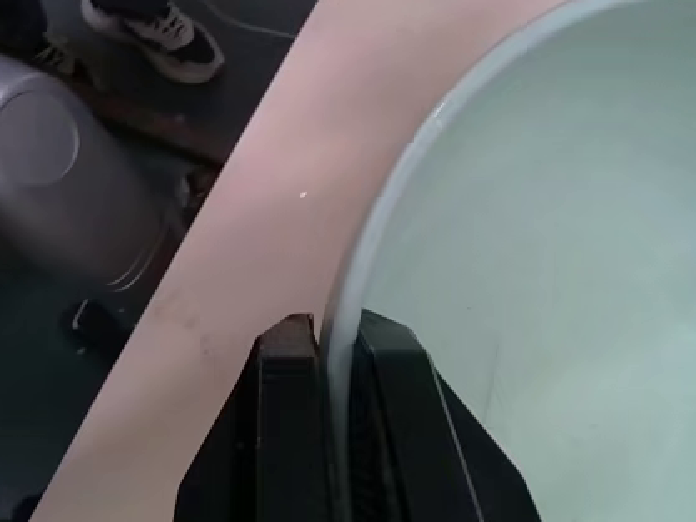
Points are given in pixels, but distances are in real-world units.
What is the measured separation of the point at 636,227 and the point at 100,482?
187 millimetres

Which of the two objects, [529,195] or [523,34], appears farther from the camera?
[529,195]

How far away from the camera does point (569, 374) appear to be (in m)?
0.135

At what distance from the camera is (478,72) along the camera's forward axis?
8.3 centimetres

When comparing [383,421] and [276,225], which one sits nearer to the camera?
[383,421]

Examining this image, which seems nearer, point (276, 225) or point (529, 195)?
point (529, 195)

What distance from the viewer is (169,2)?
3.503ft

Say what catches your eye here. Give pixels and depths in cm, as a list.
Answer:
- bowl (576, 209): 12.9 cm

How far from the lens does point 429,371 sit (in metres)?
0.075

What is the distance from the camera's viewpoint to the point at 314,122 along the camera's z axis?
0.941 ft

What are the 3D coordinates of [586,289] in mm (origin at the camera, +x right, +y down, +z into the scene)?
(47, 6, 135)

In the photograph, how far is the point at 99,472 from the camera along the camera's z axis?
0.729ft

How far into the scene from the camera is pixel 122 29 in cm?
109.7

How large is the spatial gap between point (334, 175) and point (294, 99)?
1.70 inches

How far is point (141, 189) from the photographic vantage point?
46.8 centimetres

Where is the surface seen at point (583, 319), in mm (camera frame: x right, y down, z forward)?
(47, 12, 136)

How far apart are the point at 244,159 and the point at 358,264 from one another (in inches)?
8.10

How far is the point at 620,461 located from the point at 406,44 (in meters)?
0.222
